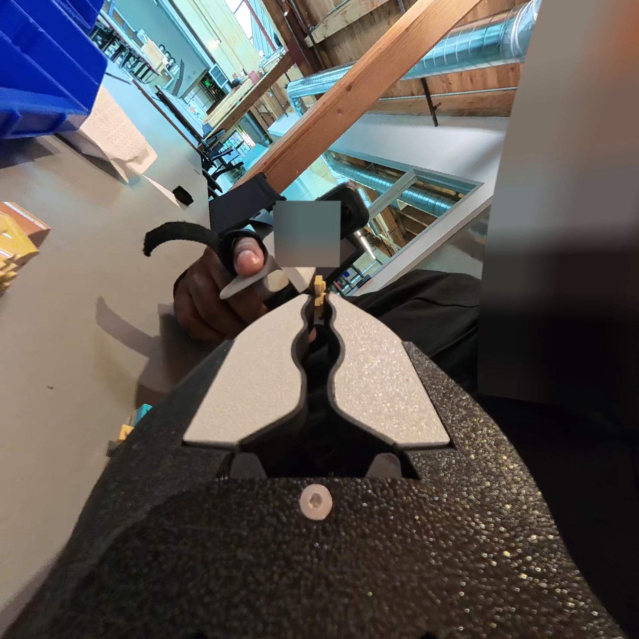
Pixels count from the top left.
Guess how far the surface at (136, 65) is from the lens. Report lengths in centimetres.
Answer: About 440.9 cm.
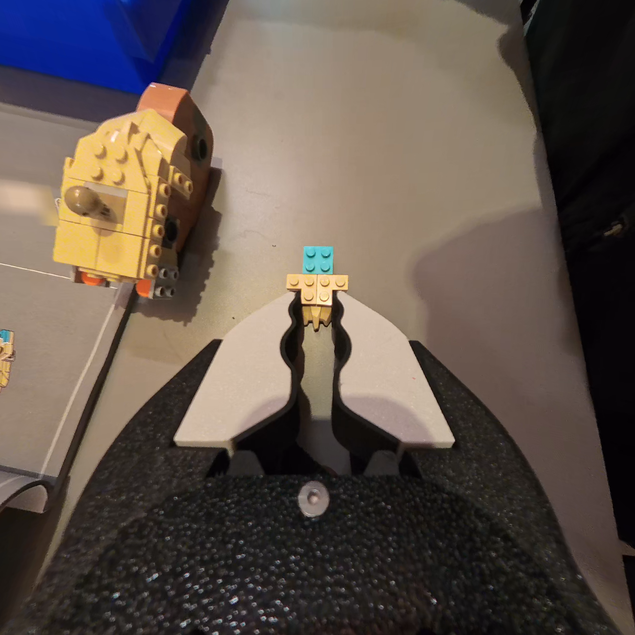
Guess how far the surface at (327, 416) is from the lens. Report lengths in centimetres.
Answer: About 13.6 cm.
